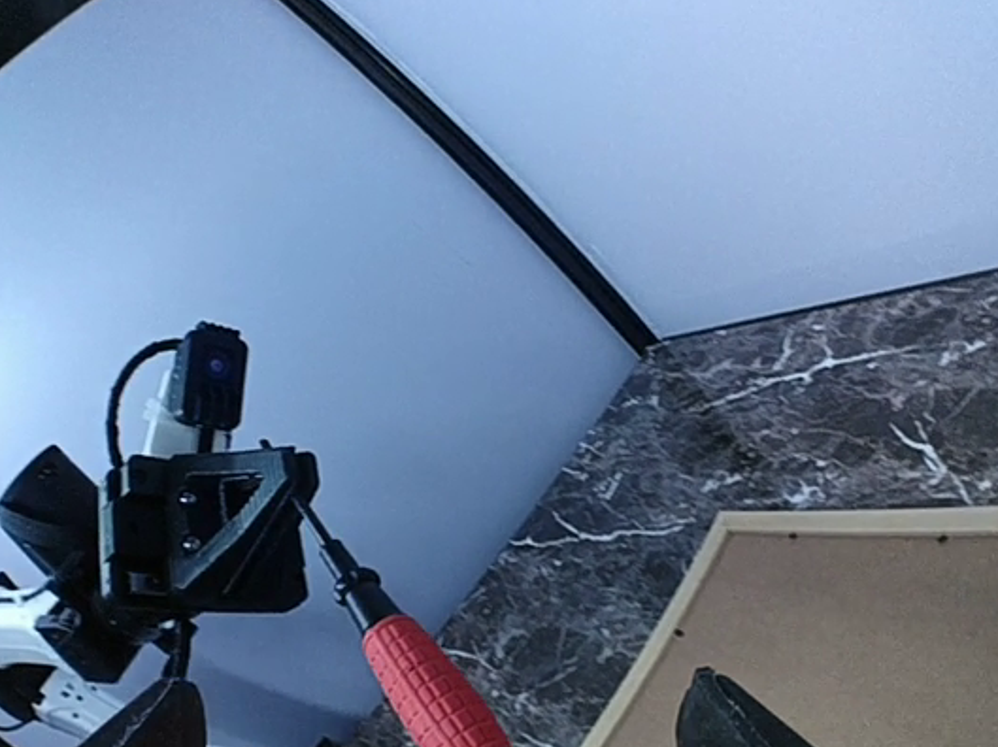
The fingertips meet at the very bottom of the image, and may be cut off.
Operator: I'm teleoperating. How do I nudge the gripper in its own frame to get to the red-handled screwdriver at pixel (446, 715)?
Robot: 0.1 centimeters to the right; 6.1 centimeters down; 4.5 centimeters forward.
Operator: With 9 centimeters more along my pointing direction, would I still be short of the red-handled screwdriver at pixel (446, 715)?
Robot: No.
